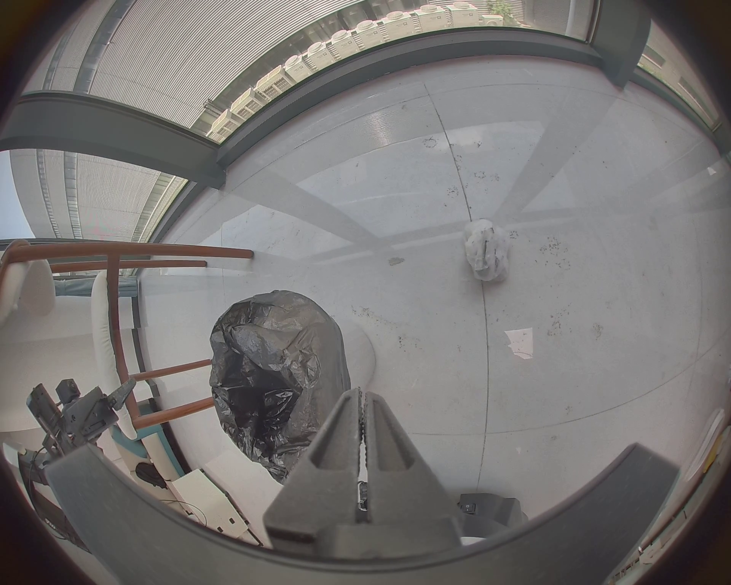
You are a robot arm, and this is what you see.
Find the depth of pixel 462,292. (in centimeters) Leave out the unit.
34.6
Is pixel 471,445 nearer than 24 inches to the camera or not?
yes
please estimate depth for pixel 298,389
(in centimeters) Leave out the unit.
20.0
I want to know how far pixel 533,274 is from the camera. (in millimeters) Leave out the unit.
292
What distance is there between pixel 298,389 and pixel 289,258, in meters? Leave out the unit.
0.378
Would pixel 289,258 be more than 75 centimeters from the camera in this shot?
no
